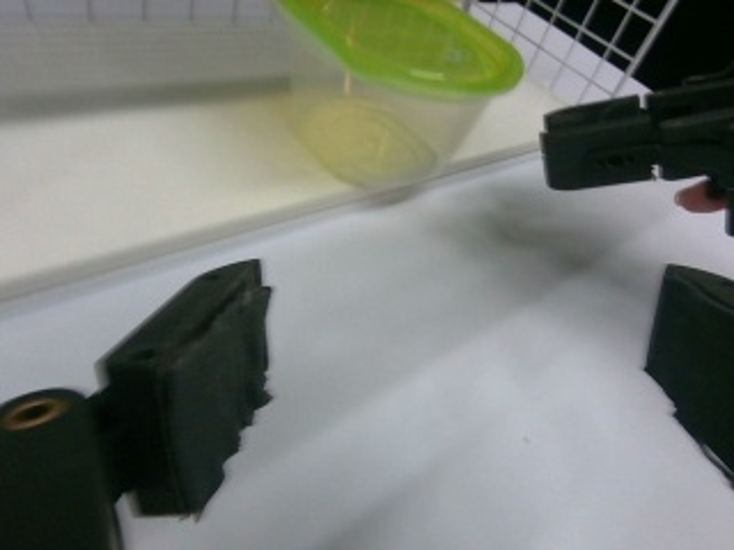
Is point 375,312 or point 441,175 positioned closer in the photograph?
point 375,312

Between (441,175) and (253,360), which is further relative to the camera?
(441,175)

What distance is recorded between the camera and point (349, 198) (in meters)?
0.230

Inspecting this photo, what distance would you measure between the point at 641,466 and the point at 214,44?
0.952ft

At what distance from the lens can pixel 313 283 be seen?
0.202m

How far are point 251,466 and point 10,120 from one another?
0.160 metres

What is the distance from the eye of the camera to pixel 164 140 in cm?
21.3

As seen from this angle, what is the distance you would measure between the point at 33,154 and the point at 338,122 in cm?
11.3

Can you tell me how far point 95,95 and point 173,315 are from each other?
0.613ft

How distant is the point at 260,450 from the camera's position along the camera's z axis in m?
0.152

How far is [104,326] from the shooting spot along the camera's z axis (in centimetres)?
16.7

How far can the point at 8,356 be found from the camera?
153 mm

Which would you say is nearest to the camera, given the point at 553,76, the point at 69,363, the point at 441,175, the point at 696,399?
the point at 696,399

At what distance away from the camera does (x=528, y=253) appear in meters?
0.251

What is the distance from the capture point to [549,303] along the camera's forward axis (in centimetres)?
23.0

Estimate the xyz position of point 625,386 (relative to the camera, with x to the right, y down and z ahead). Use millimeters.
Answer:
(112, 48, 205)

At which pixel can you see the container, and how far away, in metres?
[397, 79], 0.178 metres

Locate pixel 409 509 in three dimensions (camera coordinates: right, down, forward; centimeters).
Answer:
(1.3, 7.1, 14.9)
